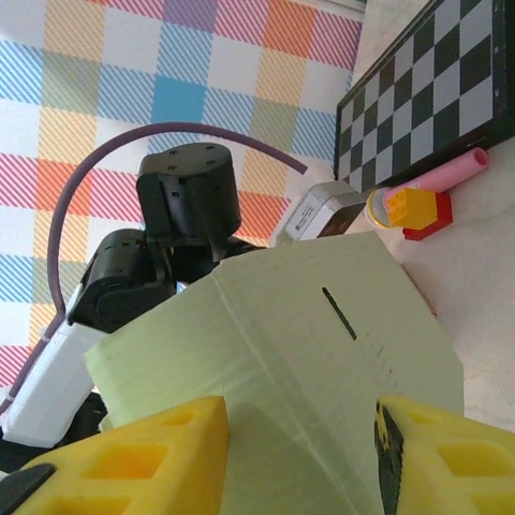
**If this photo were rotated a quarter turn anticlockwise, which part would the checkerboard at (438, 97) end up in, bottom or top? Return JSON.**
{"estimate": "top"}

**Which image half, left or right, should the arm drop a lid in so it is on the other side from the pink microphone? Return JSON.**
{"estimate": "left"}

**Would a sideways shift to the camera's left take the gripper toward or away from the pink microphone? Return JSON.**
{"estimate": "away from"}

